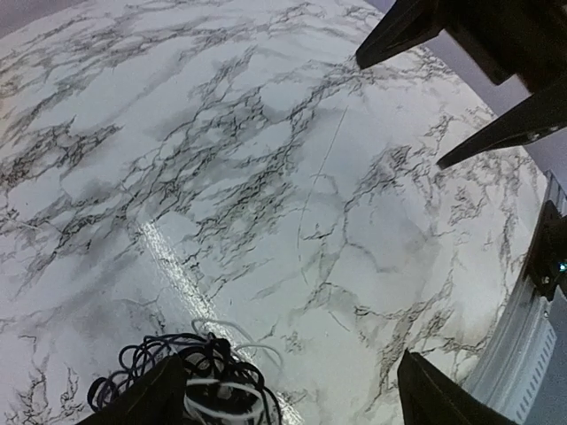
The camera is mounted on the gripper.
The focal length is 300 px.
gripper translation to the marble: left by 7.2 centimetres, up by 2.9 centimetres and forward by 18.0 centimetres
